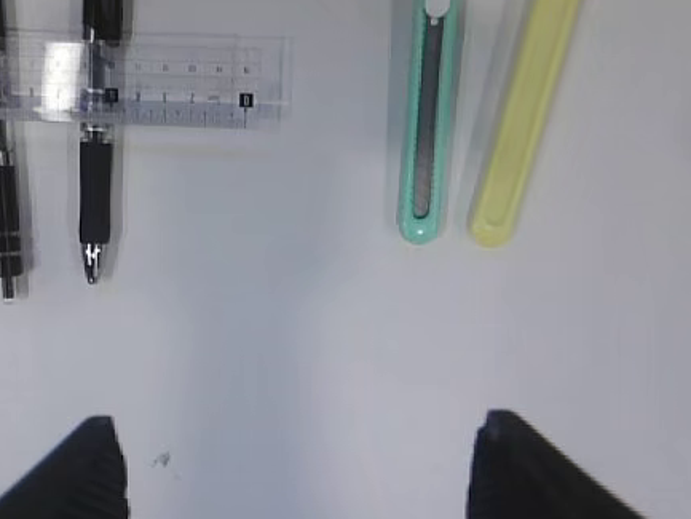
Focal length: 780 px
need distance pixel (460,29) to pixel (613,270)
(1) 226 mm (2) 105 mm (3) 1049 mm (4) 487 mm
(2)
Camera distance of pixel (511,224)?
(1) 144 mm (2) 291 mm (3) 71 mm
(2)
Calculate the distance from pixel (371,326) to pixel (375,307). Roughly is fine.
8 mm
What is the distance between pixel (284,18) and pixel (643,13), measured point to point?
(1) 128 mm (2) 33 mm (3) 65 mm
(1)
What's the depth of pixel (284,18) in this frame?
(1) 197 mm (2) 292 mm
(2)
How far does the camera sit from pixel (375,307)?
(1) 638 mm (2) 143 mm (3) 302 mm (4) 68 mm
(3)
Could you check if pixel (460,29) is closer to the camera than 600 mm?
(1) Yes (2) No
(1)
